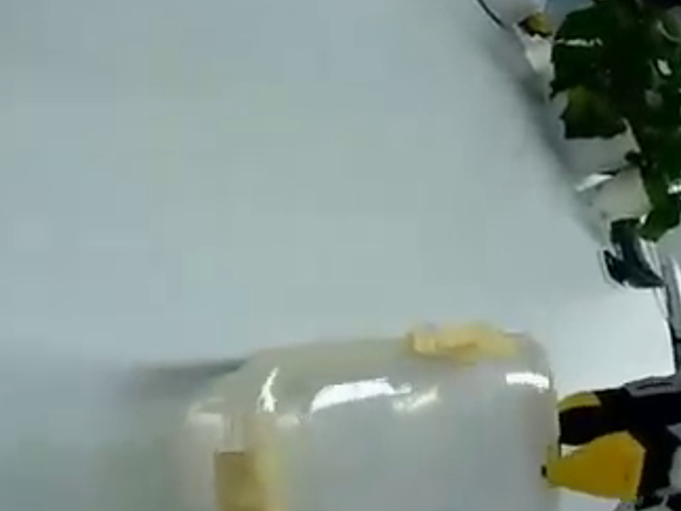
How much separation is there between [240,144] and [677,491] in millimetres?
269

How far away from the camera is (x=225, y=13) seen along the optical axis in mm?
225

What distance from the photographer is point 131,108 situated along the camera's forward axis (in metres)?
0.172

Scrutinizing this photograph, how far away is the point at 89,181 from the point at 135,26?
0.303ft

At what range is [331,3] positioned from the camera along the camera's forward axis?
0.972ft

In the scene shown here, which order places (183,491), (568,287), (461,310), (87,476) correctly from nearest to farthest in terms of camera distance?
1. (87,476)
2. (183,491)
3. (461,310)
4. (568,287)

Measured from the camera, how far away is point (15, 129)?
0.135 metres

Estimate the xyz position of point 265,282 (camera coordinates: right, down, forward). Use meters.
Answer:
(-0.032, 0.011, 0.191)

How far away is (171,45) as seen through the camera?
195mm

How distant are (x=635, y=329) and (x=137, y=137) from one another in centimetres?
78.0

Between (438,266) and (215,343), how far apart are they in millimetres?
159

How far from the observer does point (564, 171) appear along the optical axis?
54.3 centimetres

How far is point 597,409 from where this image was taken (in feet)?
0.719

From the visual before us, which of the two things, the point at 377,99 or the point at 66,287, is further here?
the point at 377,99

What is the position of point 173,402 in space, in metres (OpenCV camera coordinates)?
(-0.061, 0.051, 0.148)

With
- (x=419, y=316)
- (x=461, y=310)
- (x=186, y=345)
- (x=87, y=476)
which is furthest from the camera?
(x=461, y=310)

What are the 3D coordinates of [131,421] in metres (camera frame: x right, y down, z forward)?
(-0.074, 0.054, 0.135)

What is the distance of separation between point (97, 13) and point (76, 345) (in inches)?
6.29

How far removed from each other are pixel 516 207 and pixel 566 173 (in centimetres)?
22.9

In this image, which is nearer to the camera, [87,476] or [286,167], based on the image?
[87,476]

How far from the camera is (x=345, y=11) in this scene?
30.5 cm

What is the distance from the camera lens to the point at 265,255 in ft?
0.639
